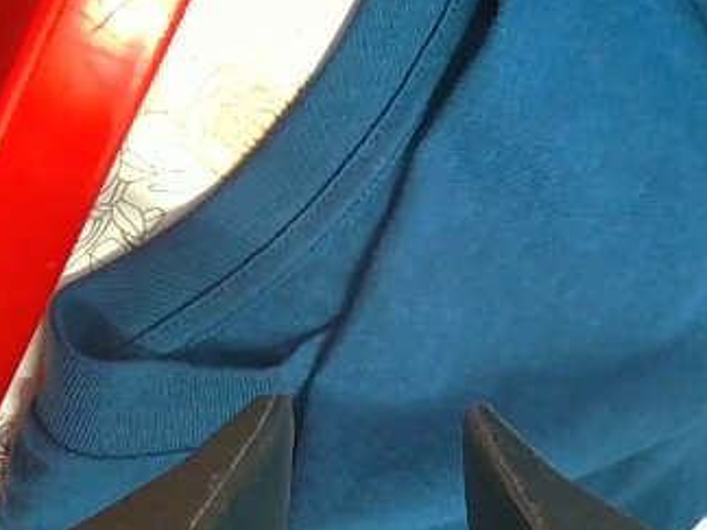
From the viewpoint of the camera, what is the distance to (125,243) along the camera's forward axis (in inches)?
7.14

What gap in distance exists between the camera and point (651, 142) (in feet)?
0.718

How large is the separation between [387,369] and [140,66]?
0.128 m

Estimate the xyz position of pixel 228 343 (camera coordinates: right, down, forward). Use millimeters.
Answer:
(-29, 18, 196)

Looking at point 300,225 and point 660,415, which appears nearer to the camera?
point 300,225

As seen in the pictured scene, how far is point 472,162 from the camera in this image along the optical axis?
0.201 metres

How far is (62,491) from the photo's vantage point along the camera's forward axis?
0.185 metres

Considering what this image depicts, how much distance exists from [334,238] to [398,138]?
2.7 centimetres

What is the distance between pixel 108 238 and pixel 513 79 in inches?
3.77

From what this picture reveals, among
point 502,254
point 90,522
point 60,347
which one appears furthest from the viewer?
point 502,254

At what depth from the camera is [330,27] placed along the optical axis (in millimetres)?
184

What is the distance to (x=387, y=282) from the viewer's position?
20.3cm

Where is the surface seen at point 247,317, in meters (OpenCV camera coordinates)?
(-0.024, 0.012, 0.196)

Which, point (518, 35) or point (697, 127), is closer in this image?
point (518, 35)

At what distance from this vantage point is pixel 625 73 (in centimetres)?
20.9

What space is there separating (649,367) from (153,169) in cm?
14.7

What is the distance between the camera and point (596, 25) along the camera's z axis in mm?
201

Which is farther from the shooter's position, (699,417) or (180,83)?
(699,417)

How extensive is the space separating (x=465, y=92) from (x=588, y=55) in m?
0.034

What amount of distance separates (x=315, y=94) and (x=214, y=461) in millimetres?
98

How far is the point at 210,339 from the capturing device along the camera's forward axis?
194mm

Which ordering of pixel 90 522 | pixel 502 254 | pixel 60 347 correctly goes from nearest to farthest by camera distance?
pixel 90 522
pixel 60 347
pixel 502 254

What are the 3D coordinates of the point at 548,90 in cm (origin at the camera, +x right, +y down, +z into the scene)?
(4.6, -4.1, 20.1)
